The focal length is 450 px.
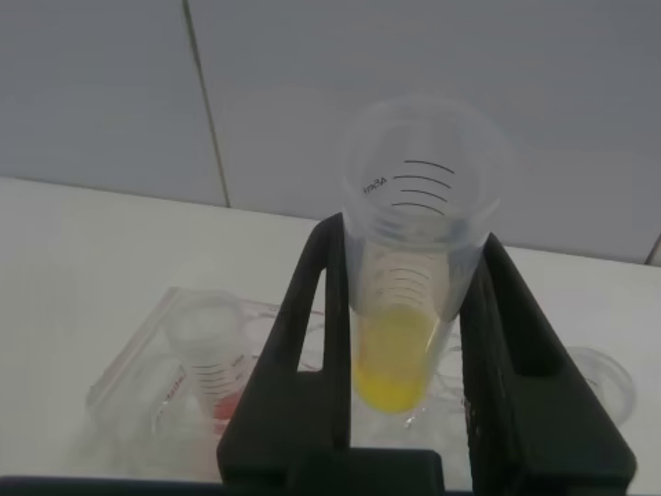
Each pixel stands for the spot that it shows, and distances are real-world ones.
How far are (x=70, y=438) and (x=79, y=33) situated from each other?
318mm

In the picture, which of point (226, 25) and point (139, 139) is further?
point (139, 139)

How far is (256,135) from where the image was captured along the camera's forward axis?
1.333 ft

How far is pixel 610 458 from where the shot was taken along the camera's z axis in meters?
0.06

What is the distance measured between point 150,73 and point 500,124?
0.30 m

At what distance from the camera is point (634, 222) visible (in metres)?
0.35

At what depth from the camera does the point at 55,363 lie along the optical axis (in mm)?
320

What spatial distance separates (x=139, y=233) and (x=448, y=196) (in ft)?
1.25

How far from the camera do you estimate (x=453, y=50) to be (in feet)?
1.03

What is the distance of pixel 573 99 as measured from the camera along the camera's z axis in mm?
310

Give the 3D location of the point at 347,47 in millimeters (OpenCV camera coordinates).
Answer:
(14, -150, 336)

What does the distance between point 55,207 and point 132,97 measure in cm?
14.9

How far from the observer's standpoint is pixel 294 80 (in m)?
0.36

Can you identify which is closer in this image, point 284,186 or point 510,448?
point 510,448

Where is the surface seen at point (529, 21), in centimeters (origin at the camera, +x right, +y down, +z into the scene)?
(13.3, -15.2, 29.0)

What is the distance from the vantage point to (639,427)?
25.9 centimetres

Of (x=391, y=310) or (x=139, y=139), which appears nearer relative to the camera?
(x=391, y=310)

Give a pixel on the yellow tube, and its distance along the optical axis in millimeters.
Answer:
[412, 262], 95 millimeters
